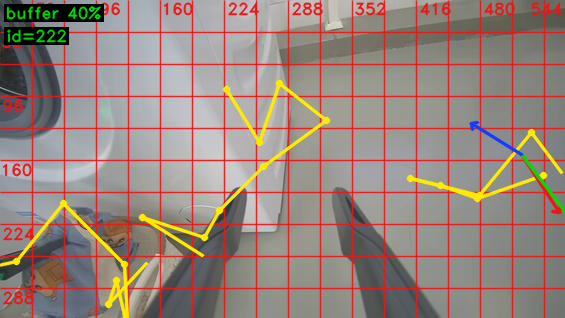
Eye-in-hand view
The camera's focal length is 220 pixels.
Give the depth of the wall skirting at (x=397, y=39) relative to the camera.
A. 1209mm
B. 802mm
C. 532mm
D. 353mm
B
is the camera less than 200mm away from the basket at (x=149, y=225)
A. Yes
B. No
B
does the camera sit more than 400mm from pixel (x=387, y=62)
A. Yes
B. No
A
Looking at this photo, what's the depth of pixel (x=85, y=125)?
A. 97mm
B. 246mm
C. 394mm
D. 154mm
B
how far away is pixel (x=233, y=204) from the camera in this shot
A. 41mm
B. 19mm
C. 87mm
C
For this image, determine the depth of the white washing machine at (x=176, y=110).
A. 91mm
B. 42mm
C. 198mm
C
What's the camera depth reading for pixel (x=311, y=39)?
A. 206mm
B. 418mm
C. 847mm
C
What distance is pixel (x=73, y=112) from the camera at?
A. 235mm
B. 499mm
A
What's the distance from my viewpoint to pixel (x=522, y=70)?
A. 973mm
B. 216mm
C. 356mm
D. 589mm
D
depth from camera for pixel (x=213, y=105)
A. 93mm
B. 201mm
B
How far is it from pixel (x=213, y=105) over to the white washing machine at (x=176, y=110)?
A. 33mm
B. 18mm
A
